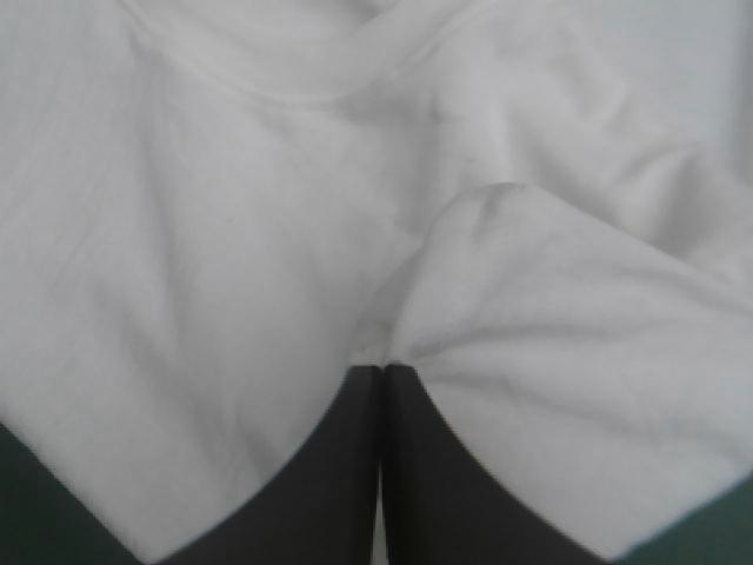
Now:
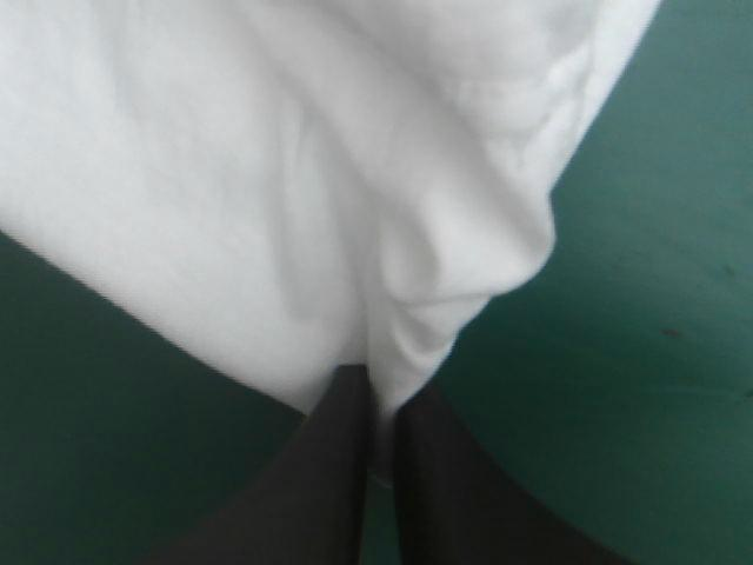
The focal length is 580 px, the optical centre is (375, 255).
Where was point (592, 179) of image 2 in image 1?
out of view
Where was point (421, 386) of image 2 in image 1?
on the gripper
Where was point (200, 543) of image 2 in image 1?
on the gripper
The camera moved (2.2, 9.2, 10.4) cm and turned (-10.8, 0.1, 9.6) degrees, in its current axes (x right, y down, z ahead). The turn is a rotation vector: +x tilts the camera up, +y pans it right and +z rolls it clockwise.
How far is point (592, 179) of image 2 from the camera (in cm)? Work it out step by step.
Match in image 1: out of view, so can't triangulate
Depth ≈ 10.4 cm
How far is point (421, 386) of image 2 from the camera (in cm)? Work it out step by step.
Match in image 1: it moves with the camera, so can't triangulate
Depth ≈ 10.7 cm
